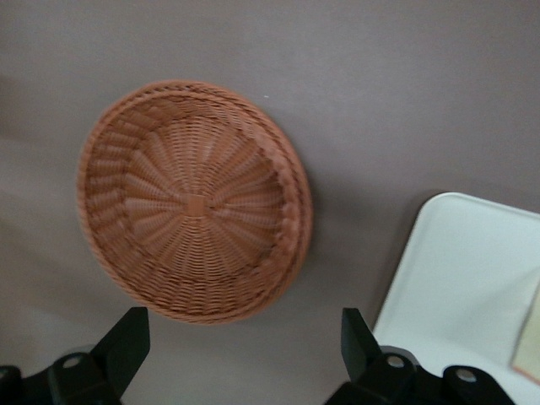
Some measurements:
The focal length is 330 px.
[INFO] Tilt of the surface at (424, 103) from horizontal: 0 degrees
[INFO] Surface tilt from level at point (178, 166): 1 degree
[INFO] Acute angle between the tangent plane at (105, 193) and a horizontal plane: 58 degrees
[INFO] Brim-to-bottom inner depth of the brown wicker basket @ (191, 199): 5 centimeters
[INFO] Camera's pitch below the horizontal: 73 degrees
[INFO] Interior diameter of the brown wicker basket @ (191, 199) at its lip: 27 centimeters
